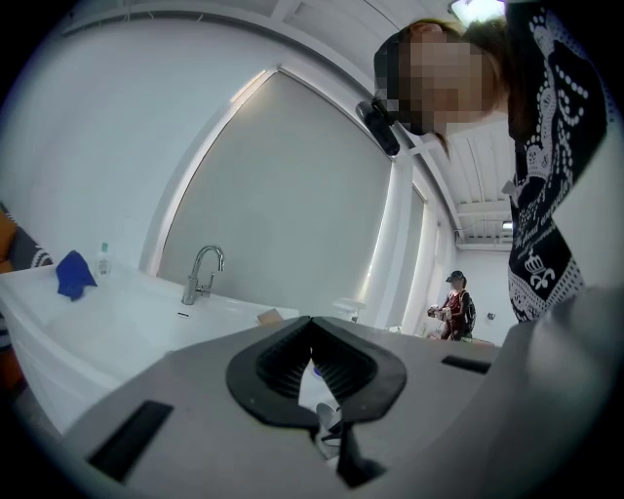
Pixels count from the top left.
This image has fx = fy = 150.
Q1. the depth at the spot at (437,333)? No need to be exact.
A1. 2.1 m

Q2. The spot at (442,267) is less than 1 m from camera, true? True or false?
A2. False

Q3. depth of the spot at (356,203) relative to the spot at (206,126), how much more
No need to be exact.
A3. 0.7 m

